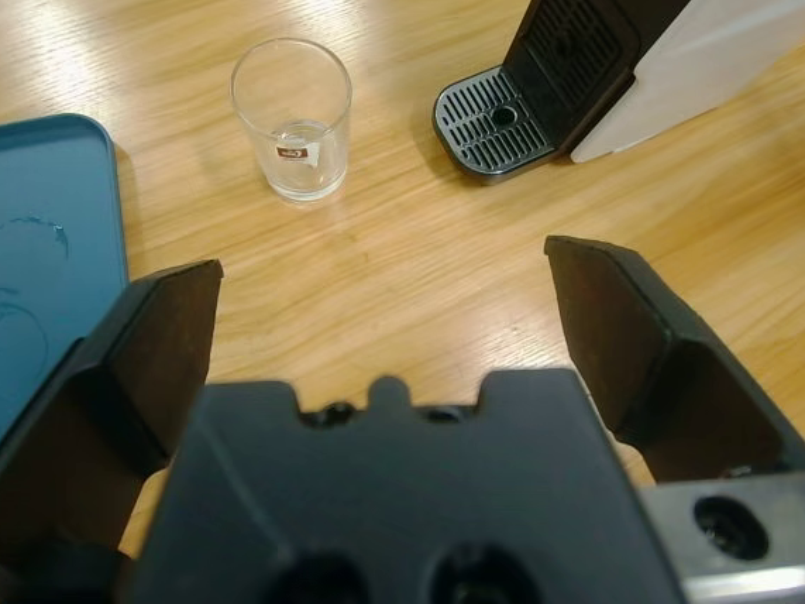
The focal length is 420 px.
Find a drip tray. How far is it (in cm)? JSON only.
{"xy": [488, 130], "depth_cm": 31.9}
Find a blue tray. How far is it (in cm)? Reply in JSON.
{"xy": [21, 261], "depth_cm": 28.8}
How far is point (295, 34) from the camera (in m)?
0.357
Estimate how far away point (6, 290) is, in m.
0.283
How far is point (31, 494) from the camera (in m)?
0.061
